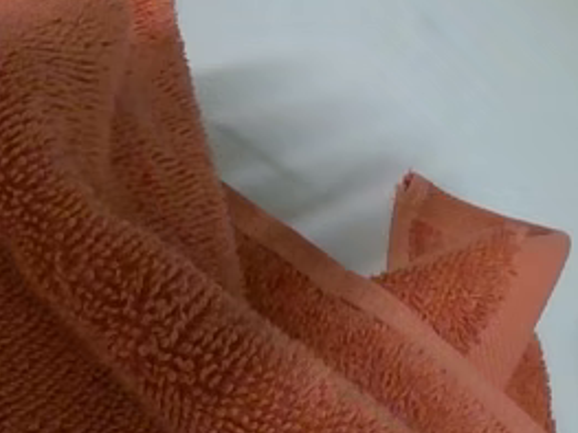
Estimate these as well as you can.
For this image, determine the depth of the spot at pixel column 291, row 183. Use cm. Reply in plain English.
Roughly 28.3 centimetres from the viewpoint.
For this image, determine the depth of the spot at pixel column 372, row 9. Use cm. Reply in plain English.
Roughly 37.5 centimetres from the viewpoint.
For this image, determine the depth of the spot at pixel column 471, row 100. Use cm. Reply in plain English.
Roughly 39.1 centimetres from the viewpoint.
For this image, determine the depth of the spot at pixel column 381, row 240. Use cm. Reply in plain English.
Roughly 29.8 centimetres from the viewpoint.
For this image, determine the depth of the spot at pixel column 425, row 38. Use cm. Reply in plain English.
Roughly 39.3 centimetres from the viewpoint.
